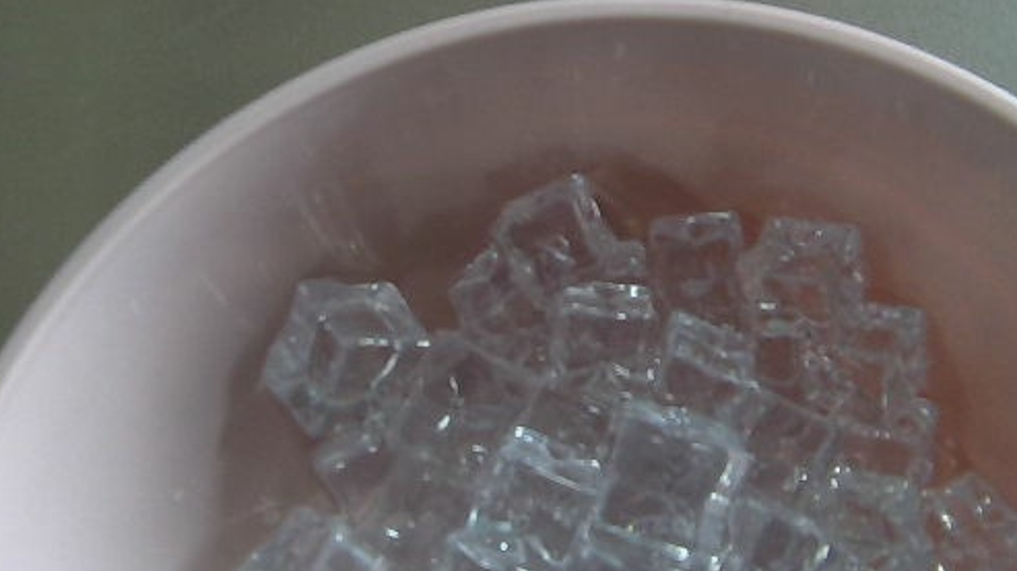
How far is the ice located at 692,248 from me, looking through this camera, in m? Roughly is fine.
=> 0.19
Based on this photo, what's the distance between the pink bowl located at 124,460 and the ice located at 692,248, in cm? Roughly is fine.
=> 11
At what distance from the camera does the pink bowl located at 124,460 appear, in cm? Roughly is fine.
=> 16
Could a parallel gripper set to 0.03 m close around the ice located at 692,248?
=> yep
